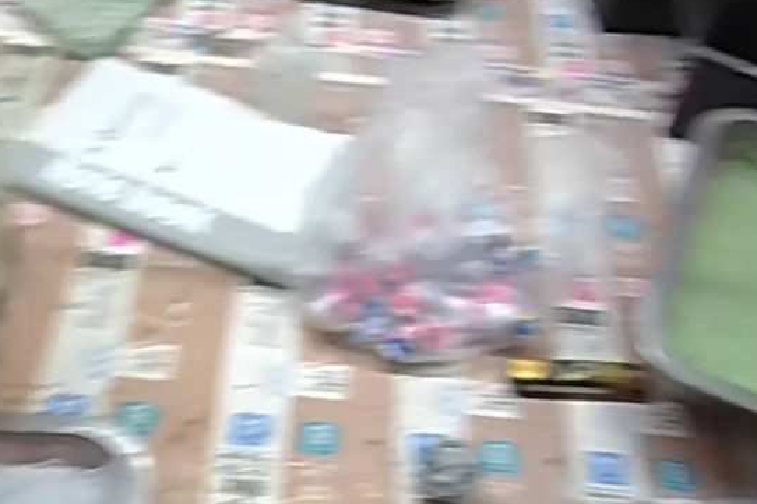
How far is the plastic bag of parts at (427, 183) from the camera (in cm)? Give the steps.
Edges: (435, 40), (433, 364)
Physical size ≈ 18.5 cm
Size in pixels = √((435 − 433)² + (364 − 40)²) = 324 px
Focal length ≈ 900 px
Distance = focal length × physical size ÷ size in pixels = 900 × 18.5 ÷ 324 = 51.4 cm
